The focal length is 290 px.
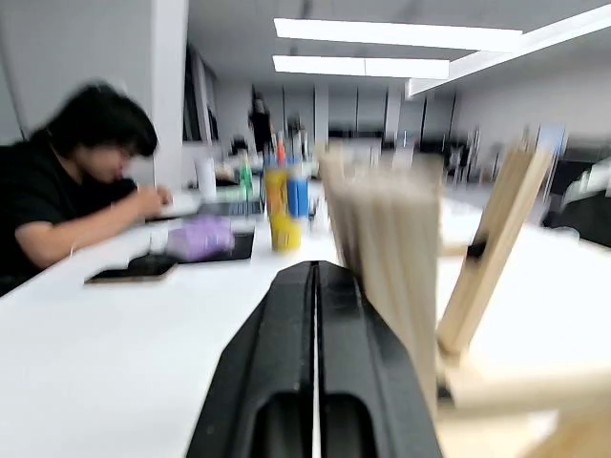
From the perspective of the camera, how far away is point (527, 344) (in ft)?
1.145

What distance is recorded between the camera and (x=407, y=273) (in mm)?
88

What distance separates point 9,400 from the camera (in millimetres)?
282

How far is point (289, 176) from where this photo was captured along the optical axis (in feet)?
1.900

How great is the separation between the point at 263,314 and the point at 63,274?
0.686 meters

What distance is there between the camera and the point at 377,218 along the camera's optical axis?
82mm

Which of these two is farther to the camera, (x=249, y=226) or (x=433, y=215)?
(x=249, y=226)

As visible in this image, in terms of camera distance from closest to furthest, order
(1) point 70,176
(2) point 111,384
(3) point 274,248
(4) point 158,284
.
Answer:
(2) point 111,384
(4) point 158,284
(3) point 274,248
(1) point 70,176

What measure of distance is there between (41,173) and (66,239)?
229mm

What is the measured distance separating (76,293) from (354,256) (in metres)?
0.582

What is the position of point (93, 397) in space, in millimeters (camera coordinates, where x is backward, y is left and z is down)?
(-289, 219, 148)

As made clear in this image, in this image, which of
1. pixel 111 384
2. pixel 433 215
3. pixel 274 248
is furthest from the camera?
pixel 274 248

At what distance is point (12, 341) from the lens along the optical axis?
37.0 cm

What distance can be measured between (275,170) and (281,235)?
0.141 metres

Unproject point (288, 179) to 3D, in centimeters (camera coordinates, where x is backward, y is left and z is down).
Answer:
(-58.0, 4.6, -14.1)

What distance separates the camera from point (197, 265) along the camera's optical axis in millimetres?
596

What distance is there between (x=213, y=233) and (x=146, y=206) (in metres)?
0.356

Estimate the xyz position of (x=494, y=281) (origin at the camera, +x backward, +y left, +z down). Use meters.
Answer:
(-0.229, -0.143, 0.025)

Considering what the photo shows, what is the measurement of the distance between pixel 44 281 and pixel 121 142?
0.452m

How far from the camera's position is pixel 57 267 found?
0.597 meters

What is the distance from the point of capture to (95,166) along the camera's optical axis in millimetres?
818

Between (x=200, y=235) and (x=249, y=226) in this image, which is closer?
(x=200, y=235)

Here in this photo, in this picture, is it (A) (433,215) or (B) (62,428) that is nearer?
(A) (433,215)
